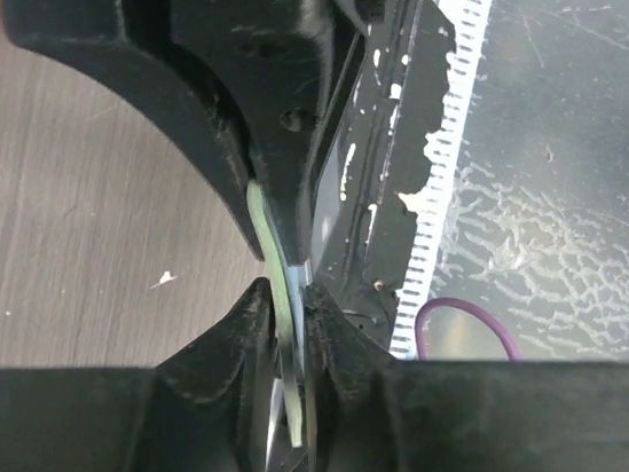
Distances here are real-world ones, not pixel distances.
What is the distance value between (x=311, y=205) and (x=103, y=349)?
1.064 ft

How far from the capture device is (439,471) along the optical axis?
0.031m

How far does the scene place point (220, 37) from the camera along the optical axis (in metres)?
0.073

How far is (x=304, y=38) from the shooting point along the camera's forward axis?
0.237 ft

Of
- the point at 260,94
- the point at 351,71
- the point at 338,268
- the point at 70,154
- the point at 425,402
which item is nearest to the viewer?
the point at 425,402

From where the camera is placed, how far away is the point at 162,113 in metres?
0.109

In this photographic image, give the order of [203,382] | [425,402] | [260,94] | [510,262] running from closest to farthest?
[425,402] → [203,382] → [260,94] → [510,262]

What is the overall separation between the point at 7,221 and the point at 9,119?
8.0 cm

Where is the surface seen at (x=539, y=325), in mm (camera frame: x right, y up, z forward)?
(223, -89, 501)

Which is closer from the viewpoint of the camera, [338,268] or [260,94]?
[260,94]

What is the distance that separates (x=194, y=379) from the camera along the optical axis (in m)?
0.074

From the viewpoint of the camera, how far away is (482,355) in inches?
19.28

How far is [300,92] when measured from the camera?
95mm

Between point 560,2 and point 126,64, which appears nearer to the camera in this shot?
point 126,64

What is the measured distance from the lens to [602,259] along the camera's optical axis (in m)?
0.512

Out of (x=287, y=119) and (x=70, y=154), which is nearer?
(x=287, y=119)

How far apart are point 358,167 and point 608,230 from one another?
0.273 meters

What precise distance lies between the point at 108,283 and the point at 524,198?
38.9cm

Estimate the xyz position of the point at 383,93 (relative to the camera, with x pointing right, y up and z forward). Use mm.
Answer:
(61, 128, 443)

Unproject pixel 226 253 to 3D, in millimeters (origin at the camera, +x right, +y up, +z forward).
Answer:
(-76, -15, 425)

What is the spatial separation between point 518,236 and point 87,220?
0.393 metres

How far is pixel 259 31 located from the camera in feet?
0.232
